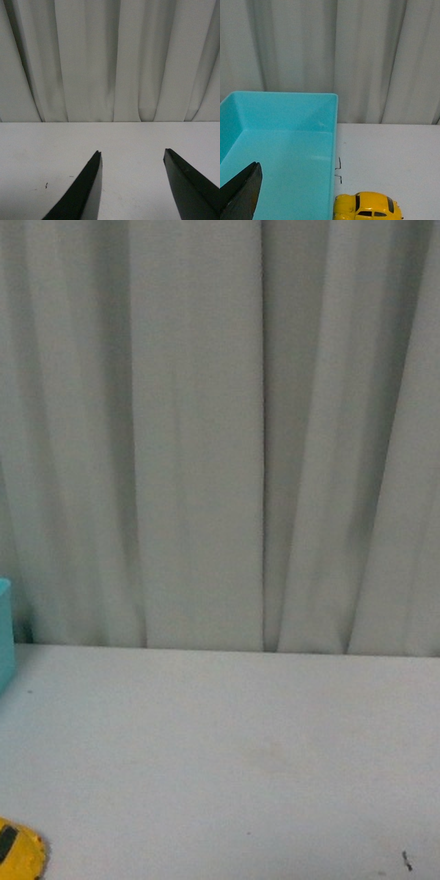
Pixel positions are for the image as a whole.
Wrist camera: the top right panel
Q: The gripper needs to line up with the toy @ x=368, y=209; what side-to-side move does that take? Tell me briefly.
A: Estimate: 4.7 centimeters to the right.
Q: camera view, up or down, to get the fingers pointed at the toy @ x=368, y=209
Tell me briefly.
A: It has to go down to point at the toy @ x=368, y=209.
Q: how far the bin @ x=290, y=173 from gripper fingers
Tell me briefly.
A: roughly 36.3 centimeters
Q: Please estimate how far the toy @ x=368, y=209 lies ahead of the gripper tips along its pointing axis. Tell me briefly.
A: Looks like 14.4 centimeters.
